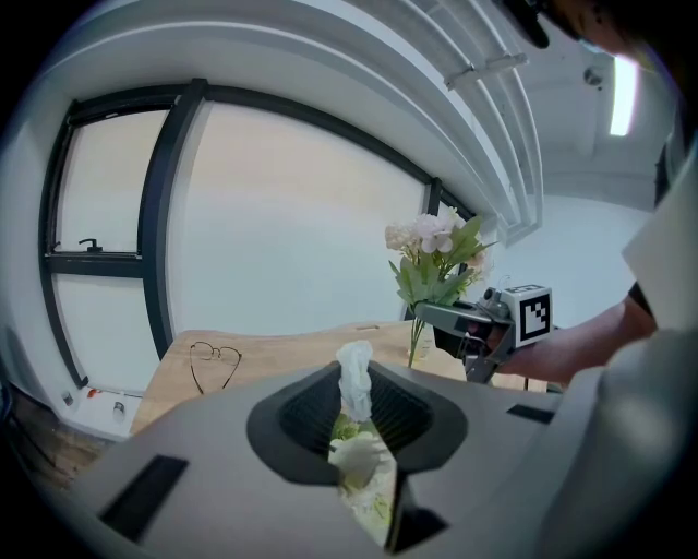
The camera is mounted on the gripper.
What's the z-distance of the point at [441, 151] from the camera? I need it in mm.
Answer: About 822 millimeters
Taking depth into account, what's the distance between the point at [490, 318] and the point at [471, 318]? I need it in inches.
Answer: About 1.3 inches
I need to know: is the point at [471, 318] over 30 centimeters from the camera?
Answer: No
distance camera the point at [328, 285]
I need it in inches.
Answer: About 39.6 inches
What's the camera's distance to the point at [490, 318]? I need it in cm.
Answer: About 18.1 centimeters
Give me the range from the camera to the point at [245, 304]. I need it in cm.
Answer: About 78.4 centimeters
